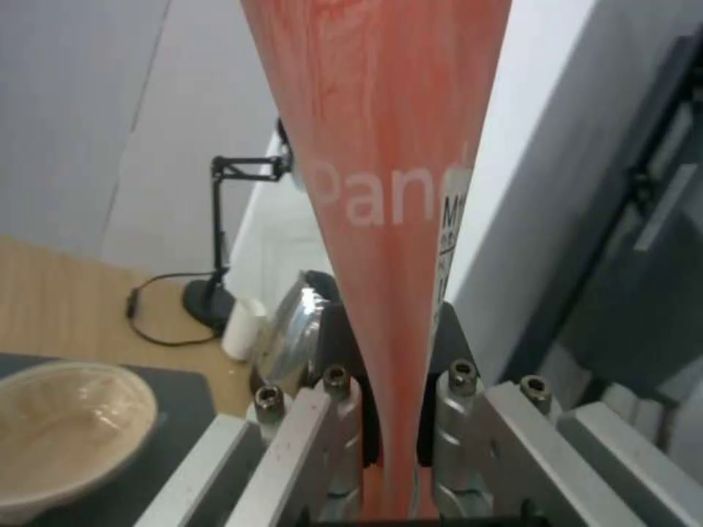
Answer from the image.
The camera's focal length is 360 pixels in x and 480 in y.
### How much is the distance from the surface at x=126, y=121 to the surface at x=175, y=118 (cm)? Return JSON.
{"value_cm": 14.6}

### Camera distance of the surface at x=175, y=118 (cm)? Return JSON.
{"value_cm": 116.2}

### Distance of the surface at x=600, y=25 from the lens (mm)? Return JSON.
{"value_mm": 584}

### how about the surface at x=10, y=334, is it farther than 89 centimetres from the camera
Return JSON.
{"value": false}

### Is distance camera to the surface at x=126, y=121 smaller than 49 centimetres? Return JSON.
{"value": false}

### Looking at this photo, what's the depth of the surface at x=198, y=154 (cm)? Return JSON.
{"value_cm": 121.4}

